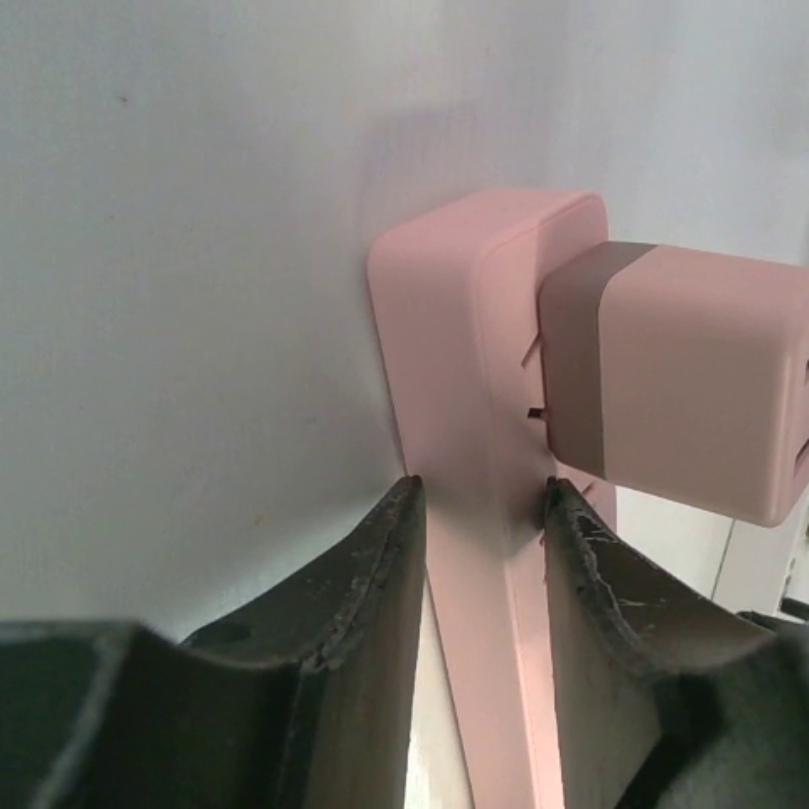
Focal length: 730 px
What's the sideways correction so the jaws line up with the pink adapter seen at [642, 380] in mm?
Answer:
Right by 27 mm
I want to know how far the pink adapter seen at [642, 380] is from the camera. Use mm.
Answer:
119 mm
